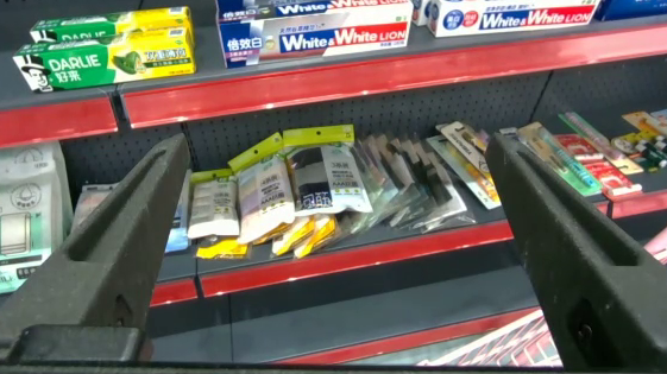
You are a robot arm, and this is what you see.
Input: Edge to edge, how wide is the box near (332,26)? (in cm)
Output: 6.3 cm
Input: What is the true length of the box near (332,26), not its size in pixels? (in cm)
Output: 22.6 cm
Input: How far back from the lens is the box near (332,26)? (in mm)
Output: 459 mm
